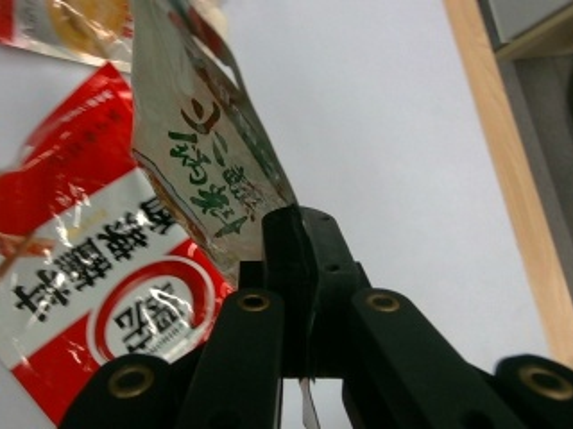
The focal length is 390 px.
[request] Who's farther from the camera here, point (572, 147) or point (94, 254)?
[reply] point (572, 147)
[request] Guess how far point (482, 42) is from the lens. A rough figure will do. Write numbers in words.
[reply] forty-eight centimetres
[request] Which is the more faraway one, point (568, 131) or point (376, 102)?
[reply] point (568, 131)
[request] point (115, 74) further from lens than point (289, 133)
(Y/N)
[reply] N
